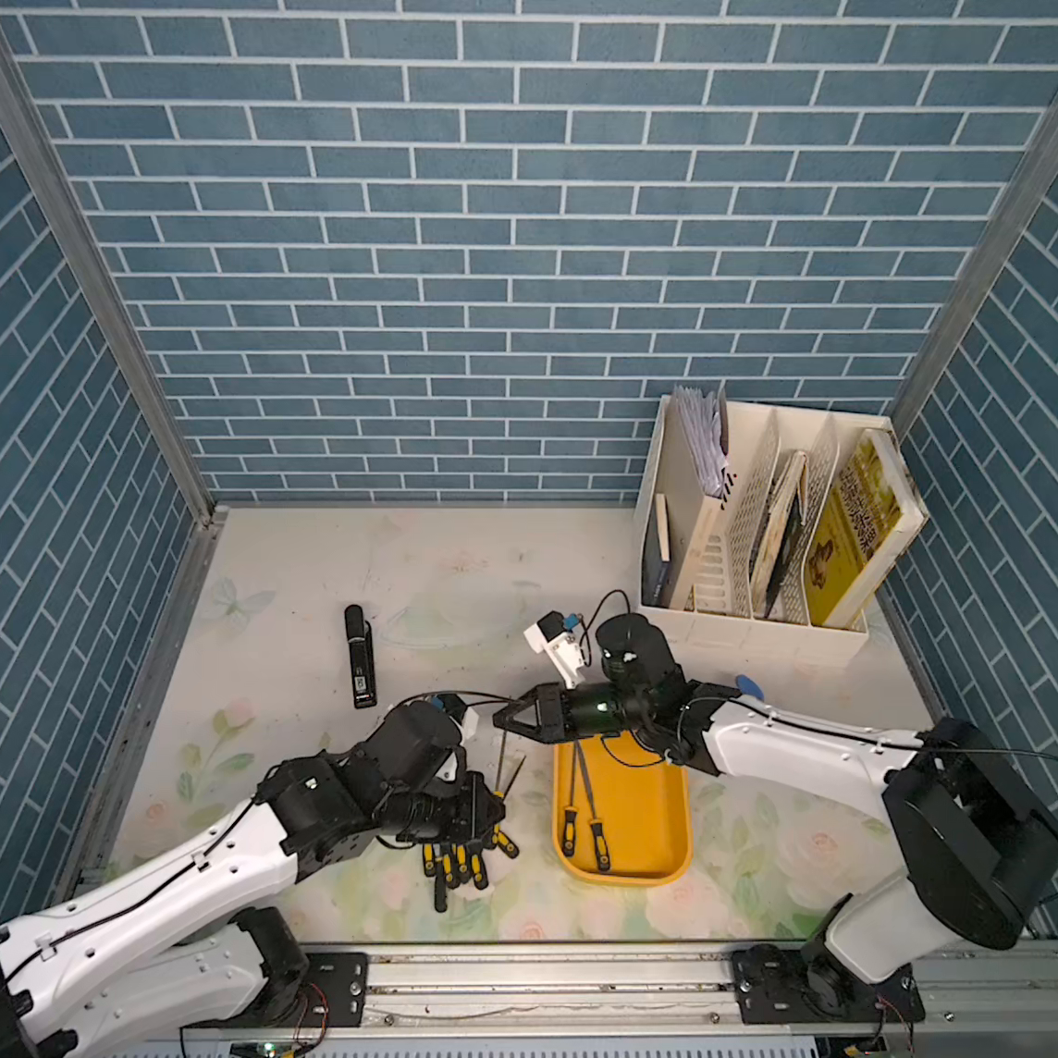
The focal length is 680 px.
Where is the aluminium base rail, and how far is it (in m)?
(954, 1022), 0.734 m
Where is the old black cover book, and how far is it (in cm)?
(773, 566), 103.9 cm
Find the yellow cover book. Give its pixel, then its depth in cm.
(877, 517), 90.1 cm
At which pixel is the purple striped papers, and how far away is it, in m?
(703, 412), 0.936 m
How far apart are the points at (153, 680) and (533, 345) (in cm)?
77.5
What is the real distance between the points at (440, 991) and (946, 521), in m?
0.95
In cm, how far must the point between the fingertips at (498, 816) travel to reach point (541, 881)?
14.6
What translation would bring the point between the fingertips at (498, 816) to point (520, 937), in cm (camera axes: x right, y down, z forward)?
2.5, 15.6, 4.1
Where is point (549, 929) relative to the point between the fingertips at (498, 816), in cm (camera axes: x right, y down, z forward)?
6.0, 15.2, 5.1
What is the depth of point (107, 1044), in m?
0.51
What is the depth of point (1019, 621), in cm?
87.5
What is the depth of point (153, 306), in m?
0.97
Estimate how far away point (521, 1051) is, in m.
0.72
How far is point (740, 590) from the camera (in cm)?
109.6
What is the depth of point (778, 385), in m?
1.08
